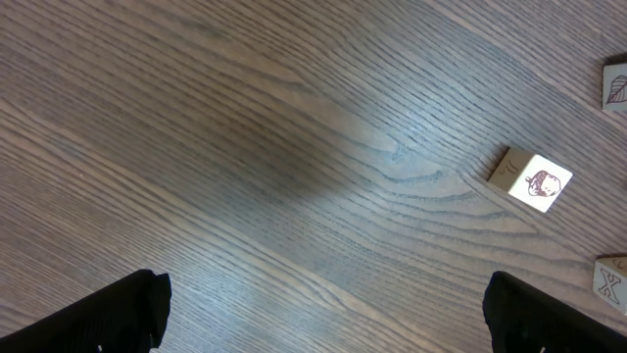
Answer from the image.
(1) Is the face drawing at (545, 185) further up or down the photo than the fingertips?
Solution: up
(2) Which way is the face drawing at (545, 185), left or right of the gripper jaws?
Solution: right
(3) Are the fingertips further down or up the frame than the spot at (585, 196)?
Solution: down
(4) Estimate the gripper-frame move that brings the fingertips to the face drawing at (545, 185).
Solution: right 15.1 cm; down 2.4 cm; forward 11.2 cm
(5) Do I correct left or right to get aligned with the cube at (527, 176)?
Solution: right
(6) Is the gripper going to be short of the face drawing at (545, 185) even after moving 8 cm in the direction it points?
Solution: yes
